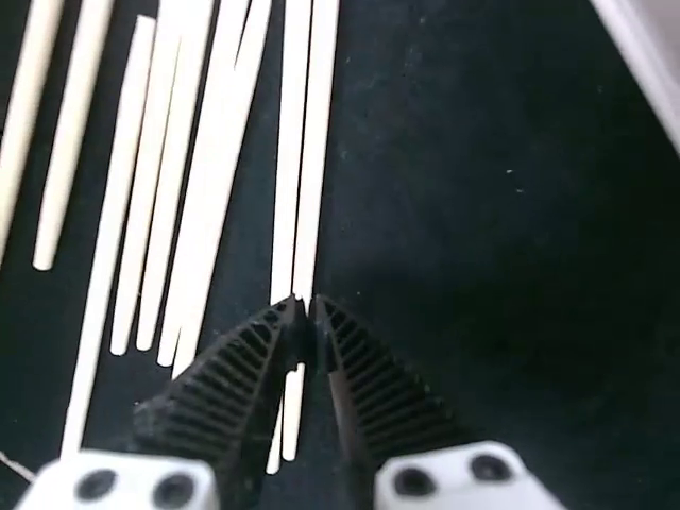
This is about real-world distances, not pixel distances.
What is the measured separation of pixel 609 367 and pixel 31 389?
0.635 ft

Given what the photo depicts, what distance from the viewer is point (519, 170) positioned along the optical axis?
13.4 cm

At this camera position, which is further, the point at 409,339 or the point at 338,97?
the point at 409,339

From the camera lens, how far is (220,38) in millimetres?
120

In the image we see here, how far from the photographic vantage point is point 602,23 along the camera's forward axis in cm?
11.9

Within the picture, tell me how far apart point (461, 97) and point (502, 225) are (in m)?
0.039

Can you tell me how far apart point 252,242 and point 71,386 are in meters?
0.083

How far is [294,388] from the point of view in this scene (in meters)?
0.162

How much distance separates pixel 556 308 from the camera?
15.1cm

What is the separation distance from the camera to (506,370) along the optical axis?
0.526ft

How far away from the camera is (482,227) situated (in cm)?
14.1

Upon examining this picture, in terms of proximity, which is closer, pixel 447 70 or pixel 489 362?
pixel 447 70

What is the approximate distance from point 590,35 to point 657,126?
0.104 feet

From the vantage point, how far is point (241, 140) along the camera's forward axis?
130 mm

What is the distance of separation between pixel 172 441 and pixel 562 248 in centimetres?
11.7

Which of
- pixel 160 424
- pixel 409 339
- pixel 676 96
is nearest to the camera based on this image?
pixel 160 424

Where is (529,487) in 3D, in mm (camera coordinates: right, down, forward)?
(30, 37, 74)

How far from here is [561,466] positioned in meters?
0.177

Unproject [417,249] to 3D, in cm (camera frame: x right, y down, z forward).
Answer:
(2.5, 0.0, 14.3)

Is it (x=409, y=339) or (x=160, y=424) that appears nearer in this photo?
(x=160, y=424)

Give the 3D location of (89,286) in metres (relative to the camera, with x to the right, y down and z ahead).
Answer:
(-0.074, 0.012, 0.148)

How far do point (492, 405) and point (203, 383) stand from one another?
10.8cm

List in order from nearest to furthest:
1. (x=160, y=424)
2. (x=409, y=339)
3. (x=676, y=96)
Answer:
(x=160, y=424) < (x=676, y=96) < (x=409, y=339)
